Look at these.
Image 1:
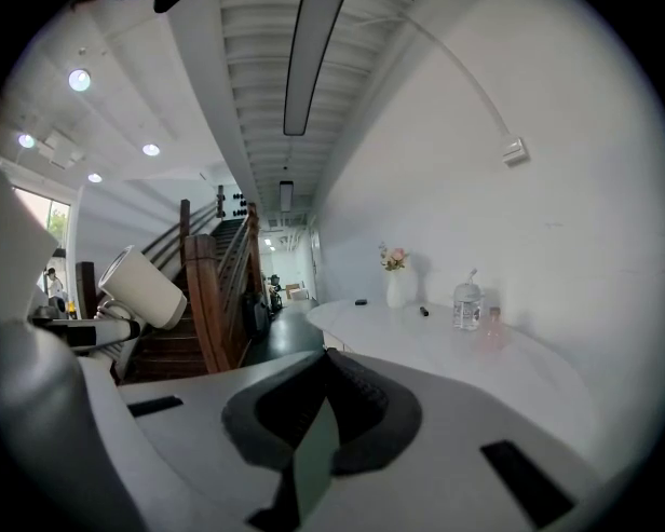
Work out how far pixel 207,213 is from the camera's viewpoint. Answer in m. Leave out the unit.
3.43

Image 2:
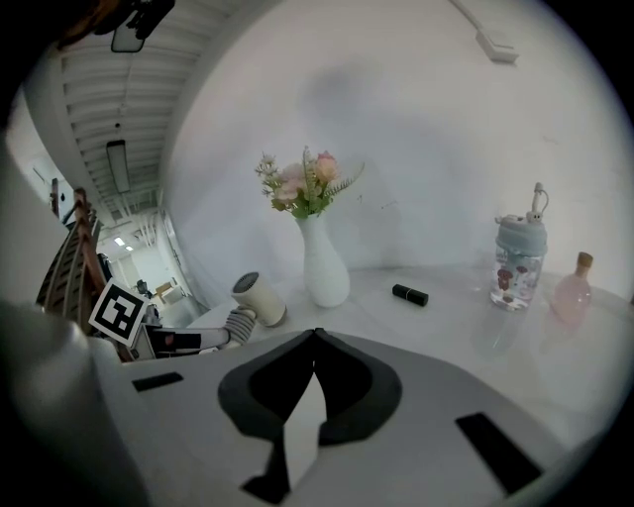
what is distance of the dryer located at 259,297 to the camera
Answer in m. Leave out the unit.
0.26

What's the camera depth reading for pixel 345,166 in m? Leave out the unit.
0.38

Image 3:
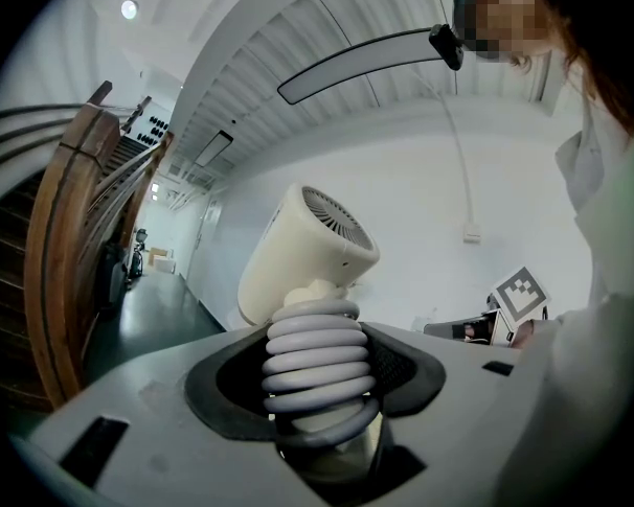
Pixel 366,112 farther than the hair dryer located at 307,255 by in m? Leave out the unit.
1.05

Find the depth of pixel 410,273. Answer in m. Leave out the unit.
0.75

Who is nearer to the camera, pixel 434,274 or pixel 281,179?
pixel 434,274

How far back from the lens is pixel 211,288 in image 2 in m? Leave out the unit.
1.44

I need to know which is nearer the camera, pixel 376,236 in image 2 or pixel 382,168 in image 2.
pixel 382,168 in image 2

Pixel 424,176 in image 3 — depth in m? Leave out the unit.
0.80

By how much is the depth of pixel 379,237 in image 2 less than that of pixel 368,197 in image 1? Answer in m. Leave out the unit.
0.88

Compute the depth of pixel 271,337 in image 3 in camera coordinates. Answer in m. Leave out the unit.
0.09

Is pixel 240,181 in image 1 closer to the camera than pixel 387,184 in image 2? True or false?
False

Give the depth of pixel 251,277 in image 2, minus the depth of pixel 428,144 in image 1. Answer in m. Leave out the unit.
-0.36

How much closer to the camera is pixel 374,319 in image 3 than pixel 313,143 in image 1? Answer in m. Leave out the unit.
0.99

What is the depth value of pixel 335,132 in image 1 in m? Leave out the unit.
1.64

